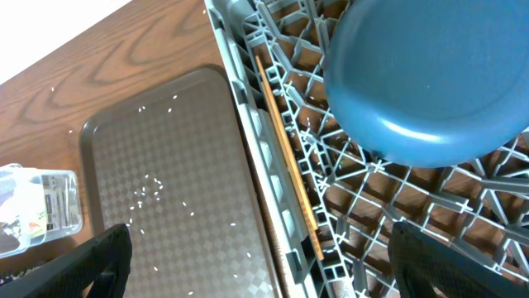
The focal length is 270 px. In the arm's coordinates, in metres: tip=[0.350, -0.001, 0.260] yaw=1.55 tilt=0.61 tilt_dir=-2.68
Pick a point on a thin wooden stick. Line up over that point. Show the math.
Thin wooden stick: at (302, 194)
Where the gripper would land: (327, 195)
Offset right in the image ~ -0.028 m
Offset up in the image ~ 0.002 m
Image right, in the arm's axes = (cos(yaw), sin(yaw)) = (cos(1.55), sin(1.55)) = (0.021, 1.000)
Image up, in the arm's axes = (-sin(yaw), cos(yaw)) = (-1.000, 0.021)
Move = offset right * image right + offset up * image up = -0.028 * (0.021, 1.000) + 0.002 * (-1.000, 0.021) = (-0.003, -0.028) m
New position = tip + move = (0.350, -0.001) + (-0.003, -0.028) = (0.347, -0.029) m
Distance to move = sqrt((-0.003)**2 + (-0.028)**2) = 0.028 m
Lined up to begin with (within 0.02 m)? 0.028 >= 0.02, so no
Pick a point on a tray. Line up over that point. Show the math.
Tray: at (169, 185)
Where the gripper would land: (327, 195)
Offset right in the image ~ -0.240 m
Offset up in the image ~ 0.010 m
Image right, in the arm's axes = (cos(yaw), sin(yaw)) = (cos(1.55), sin(1.55)) = (0.021, 1.000)
Image up, in the arm's axes = (-sin(yaw), cos(yaw)) = (-1.000, 0.021)
Move = offset right * image right + offset up * image up = -0.240 * (0.021, 1.000) + 0.010 * (-1.000, 0.021) = (-0.015, -0.240) m
New position = tip + move = (0.350, -0.001) + (-0.015, -0.240) = (0.335, -0.241) m
Distance to move = sqrt((-0.015)**2 + (-0.240)**2) = 0.240 m
Lined up to begin with (within 0.02 m)? 0.240 >= 0.02, so no
